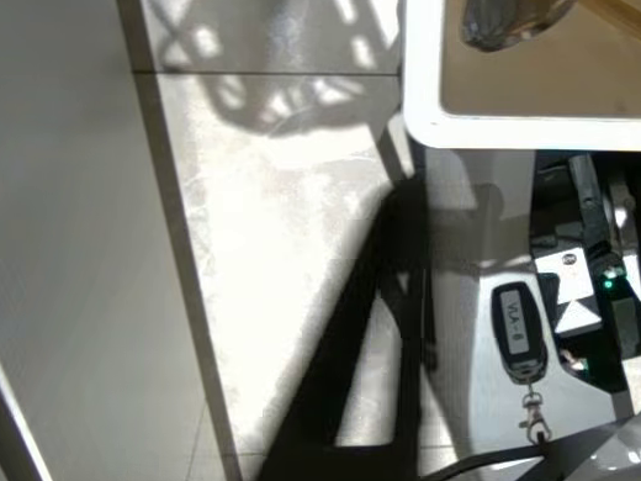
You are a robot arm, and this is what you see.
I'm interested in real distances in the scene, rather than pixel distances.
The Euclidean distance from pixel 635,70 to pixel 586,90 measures 14 millimetres.
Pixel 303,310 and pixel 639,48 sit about 889 millimetres from each other.
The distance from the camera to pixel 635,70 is 202 millimetres.
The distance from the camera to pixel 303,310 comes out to 1074 millimetres.
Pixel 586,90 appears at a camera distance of 206 millimetres.
